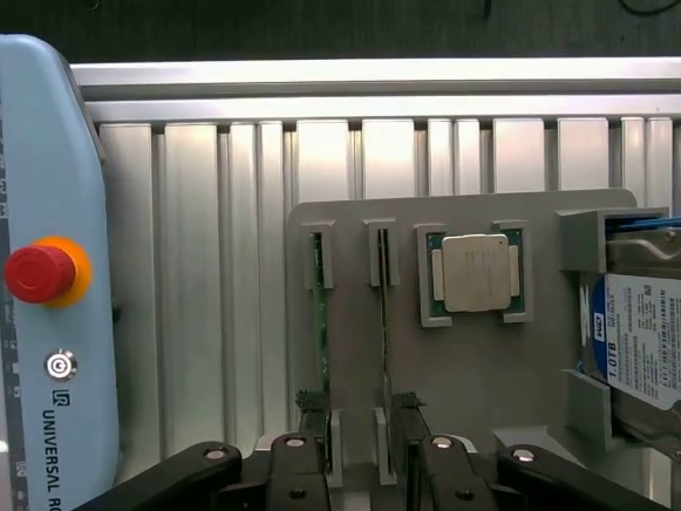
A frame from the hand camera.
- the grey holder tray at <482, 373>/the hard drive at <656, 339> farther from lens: the grey holder tray
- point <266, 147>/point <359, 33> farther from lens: point <359, 33>
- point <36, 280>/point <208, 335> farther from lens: point <208, 335>
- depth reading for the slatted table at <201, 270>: 28 centimetres
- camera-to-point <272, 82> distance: 28 centimetres
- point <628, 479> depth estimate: 28 centimetres
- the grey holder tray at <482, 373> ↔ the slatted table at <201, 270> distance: 18 centimetres
